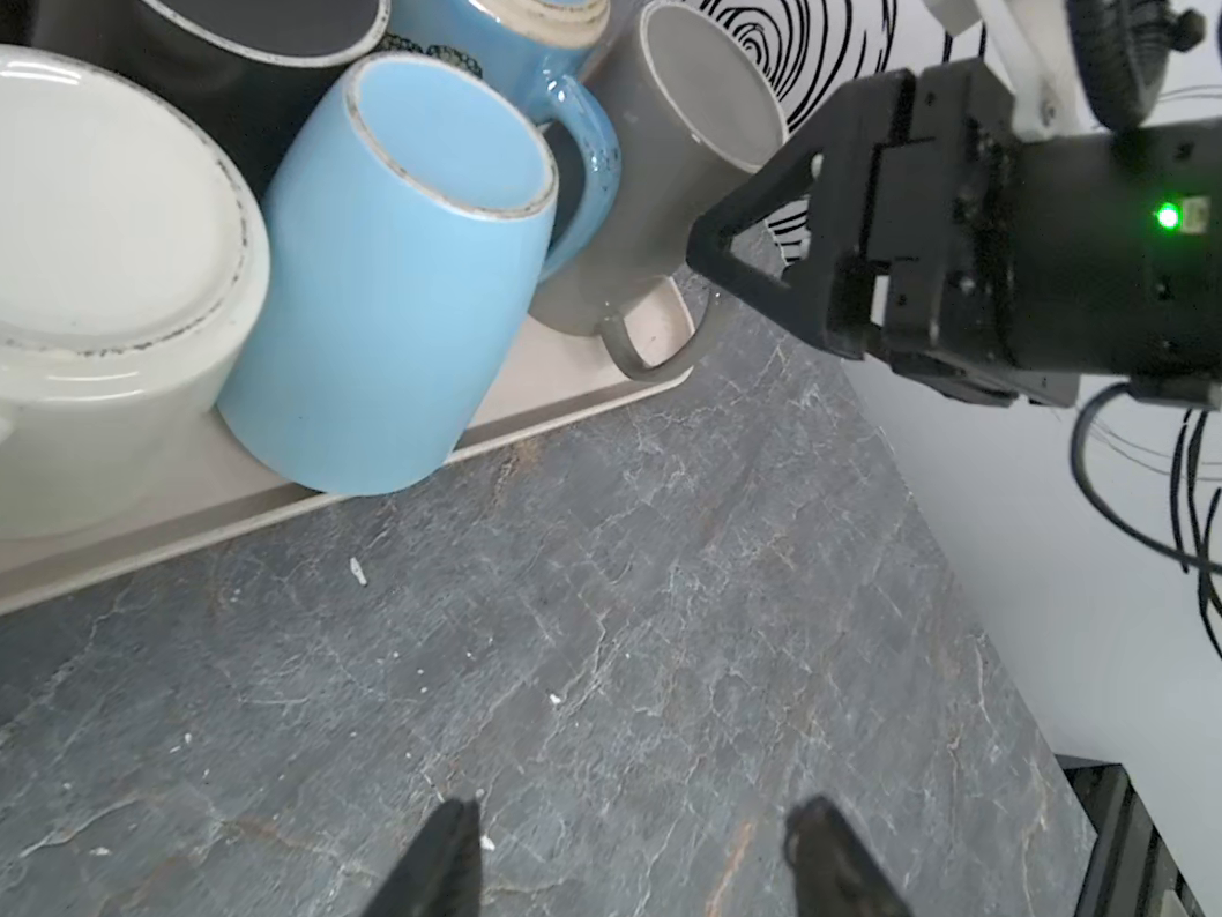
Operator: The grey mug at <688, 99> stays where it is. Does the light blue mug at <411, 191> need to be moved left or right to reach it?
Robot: right
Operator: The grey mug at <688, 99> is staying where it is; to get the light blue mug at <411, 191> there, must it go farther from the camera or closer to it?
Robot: farther
